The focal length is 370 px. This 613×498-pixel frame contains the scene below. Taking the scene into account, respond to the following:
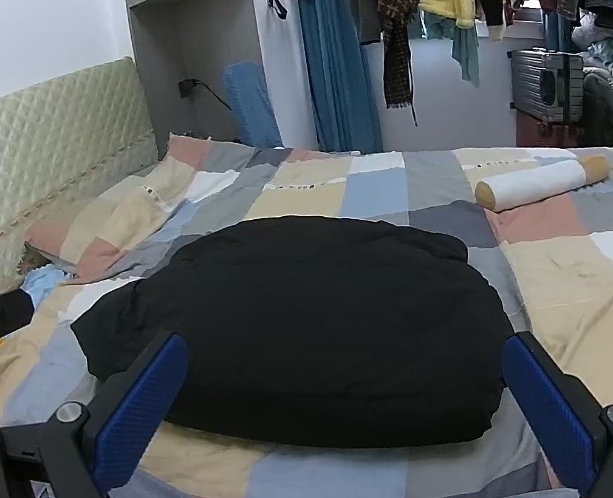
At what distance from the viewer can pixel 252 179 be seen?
1.158 meters

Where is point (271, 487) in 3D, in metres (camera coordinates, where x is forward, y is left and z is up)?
(0.341, 0.043, -0.255)

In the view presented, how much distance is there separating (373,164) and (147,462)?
3.264 ft

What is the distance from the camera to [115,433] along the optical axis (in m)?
0.069

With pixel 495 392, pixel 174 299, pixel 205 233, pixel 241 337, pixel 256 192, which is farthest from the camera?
pixel 256 192

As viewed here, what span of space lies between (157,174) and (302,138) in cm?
129.7

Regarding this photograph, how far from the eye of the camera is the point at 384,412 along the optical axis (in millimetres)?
320

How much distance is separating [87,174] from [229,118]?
878 millimetres

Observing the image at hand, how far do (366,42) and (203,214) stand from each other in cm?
133.8

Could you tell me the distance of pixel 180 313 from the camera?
419mm

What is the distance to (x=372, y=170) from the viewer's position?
3.476 ft

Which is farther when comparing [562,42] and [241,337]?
[562,42]

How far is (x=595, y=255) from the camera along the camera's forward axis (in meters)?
0.544

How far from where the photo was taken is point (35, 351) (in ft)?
1.946

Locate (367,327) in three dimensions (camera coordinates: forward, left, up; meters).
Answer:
(0.371, -0.061, -0.080)

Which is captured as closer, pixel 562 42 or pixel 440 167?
pixel 440 167

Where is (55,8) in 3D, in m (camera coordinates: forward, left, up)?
(0.974, 1.001, 0.885)

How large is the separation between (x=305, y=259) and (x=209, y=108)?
5.378 feet

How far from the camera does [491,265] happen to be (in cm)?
59.6

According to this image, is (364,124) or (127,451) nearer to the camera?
(127,451)

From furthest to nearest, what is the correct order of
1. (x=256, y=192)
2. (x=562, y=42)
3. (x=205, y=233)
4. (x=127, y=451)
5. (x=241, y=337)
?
(x=562, y=42) > (x=256, y=192) > (x=205, y=233) > (x=241, y=337) > (x=127, y=451)

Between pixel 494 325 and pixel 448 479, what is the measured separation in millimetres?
173

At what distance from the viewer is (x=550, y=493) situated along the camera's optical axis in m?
0.216
